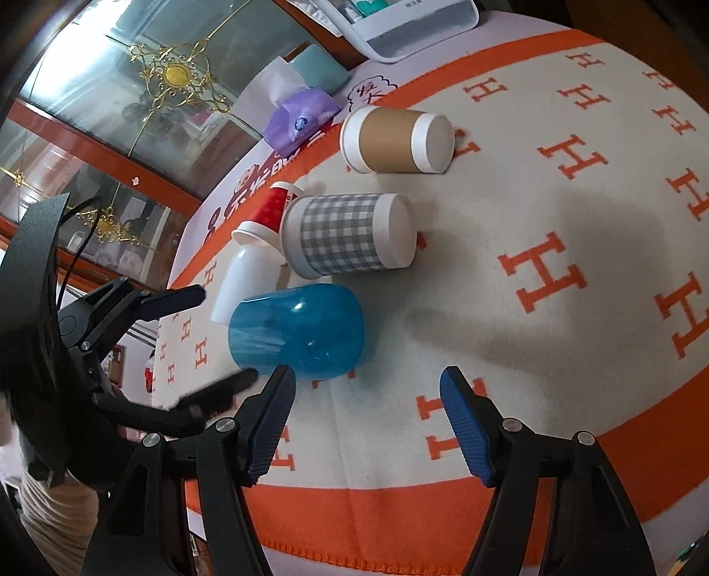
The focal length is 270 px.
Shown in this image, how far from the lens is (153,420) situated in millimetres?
96

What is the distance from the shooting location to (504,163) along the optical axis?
18.7cm

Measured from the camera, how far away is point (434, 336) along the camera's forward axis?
181mm

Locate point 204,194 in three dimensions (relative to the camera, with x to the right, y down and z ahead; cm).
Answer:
(-54.4, -37.3, 75.0)

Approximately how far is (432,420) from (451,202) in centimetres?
16.7

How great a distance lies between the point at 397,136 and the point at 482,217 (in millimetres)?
96

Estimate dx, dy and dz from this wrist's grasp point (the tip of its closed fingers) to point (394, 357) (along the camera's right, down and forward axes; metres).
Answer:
(0.019, 0.002, 0.064)

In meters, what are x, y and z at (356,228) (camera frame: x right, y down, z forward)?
(-0.006, -0.051, 0.178)

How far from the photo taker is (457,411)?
99 mm

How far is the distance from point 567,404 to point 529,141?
0.212m

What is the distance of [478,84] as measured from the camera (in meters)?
0.232

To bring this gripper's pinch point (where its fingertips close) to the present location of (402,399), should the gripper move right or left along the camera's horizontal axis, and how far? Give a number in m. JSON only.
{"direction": "right", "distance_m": 0.024}

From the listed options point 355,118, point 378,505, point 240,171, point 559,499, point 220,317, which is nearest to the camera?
point 559,499

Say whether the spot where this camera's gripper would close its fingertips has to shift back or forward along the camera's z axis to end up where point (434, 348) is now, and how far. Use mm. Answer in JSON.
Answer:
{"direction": "forward", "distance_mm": 49}

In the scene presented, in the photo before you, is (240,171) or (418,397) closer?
(418,397)

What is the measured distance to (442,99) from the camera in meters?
0.256

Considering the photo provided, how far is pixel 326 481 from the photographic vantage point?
0.615ft

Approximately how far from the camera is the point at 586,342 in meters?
0.120

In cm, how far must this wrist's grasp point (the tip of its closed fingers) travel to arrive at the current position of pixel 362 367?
7.7

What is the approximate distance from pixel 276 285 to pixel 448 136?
0.237m

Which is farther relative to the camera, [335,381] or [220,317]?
[220,317]

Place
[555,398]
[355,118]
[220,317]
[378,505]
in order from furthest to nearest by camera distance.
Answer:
[220,317]
[355,118]
[378,505]
[555,398]

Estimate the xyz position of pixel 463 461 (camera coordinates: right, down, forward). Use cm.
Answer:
(6.0, 9.7, 14.0)

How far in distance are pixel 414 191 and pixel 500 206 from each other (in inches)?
3.26

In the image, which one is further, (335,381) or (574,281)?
(335,381)

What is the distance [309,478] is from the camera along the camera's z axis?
197 millimetres

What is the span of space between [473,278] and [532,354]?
2.58 inches
